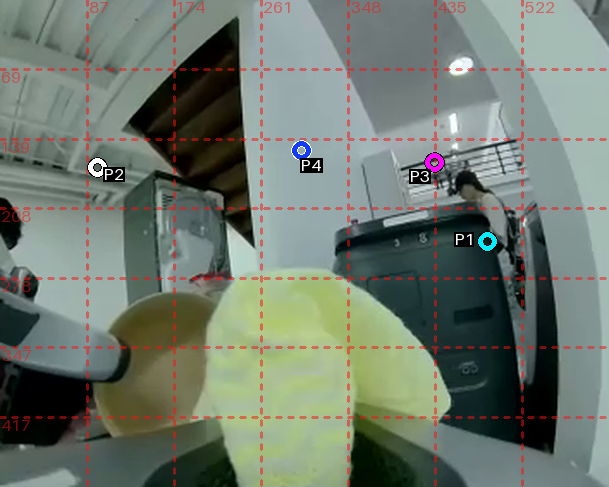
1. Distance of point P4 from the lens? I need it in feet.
About 4.1 ft.
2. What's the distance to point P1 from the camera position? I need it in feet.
About 2.3 ft.
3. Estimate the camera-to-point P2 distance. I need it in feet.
About 7.5 ft.
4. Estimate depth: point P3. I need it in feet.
About 18.6 ft.
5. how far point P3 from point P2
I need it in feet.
About 20.6 ft.
